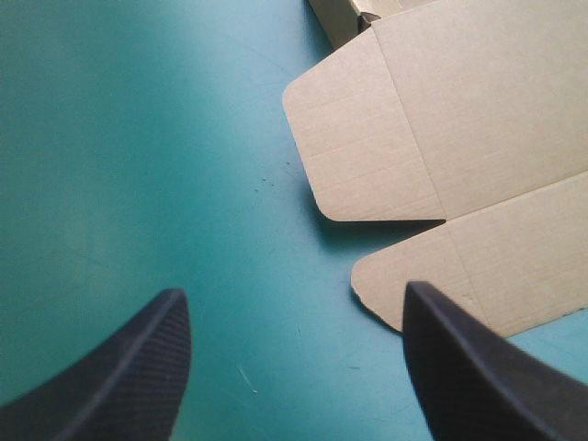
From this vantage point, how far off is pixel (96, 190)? 443 mm.
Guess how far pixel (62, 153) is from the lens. 468 mm.
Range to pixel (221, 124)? 468 mm.
